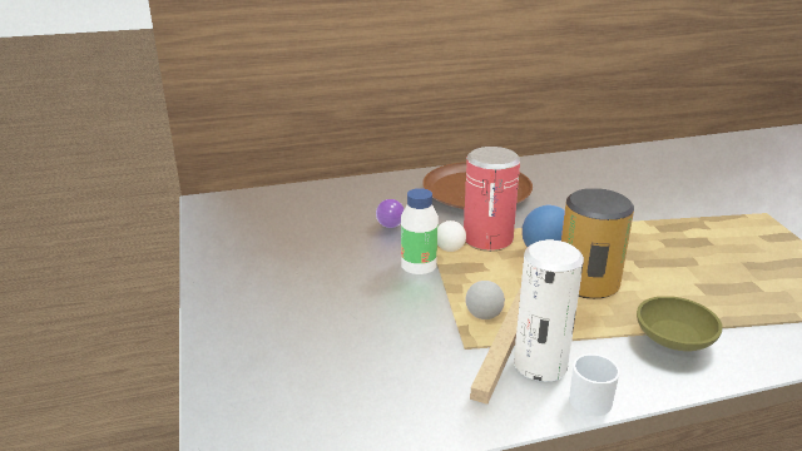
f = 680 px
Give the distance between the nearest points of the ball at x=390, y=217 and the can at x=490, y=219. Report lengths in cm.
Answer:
9
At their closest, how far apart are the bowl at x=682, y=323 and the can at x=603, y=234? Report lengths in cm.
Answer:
4
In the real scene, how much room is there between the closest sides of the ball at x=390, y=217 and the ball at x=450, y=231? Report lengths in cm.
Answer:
7
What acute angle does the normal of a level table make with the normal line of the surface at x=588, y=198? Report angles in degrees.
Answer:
0
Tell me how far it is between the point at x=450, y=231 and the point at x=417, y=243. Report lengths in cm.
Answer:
6
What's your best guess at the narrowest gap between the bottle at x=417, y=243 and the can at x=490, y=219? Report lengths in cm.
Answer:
5
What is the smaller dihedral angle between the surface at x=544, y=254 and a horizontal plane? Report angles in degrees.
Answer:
1
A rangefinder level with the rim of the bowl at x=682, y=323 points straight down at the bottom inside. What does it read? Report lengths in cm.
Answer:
2
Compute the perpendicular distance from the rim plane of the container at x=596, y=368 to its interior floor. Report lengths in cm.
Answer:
3
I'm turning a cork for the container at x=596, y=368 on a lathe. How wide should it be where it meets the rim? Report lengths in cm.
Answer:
4
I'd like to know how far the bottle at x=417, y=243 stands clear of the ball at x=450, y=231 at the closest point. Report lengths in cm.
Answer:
1
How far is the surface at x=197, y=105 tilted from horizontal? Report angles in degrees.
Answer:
90
